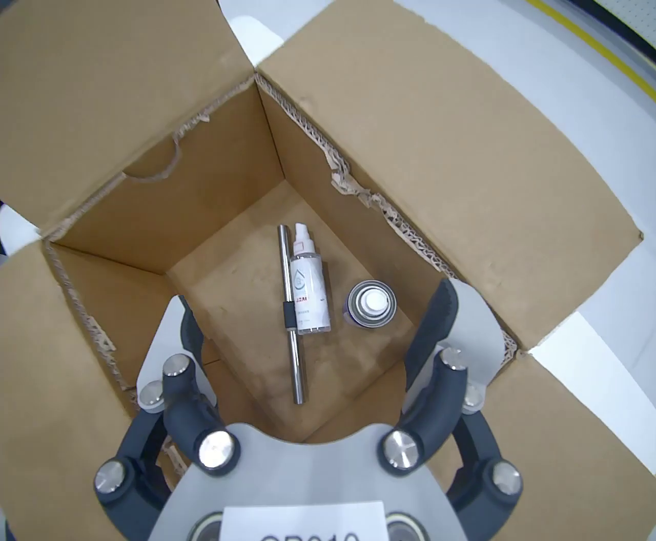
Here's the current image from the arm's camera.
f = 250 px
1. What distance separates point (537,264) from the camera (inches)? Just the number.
6.6
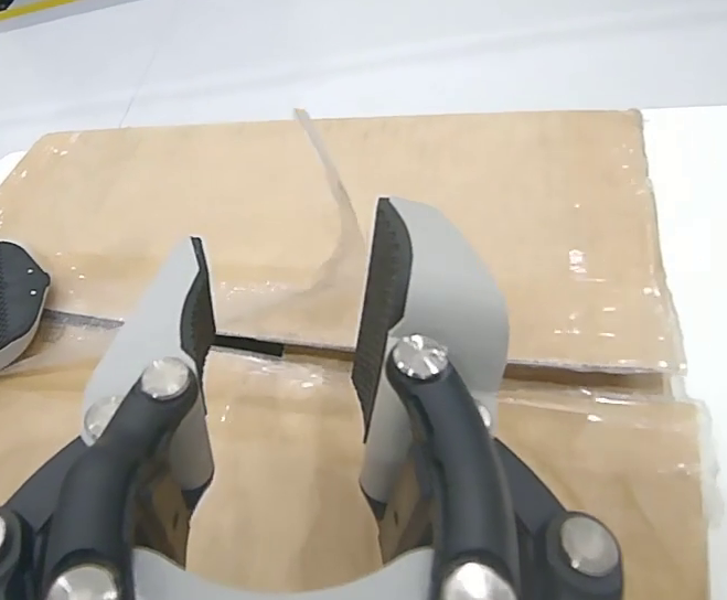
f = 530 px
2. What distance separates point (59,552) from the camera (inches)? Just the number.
2.5
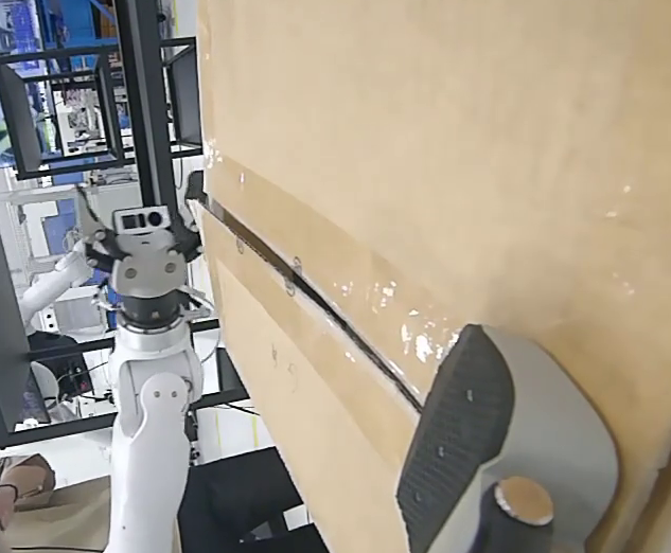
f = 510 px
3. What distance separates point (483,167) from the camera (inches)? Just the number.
4.4
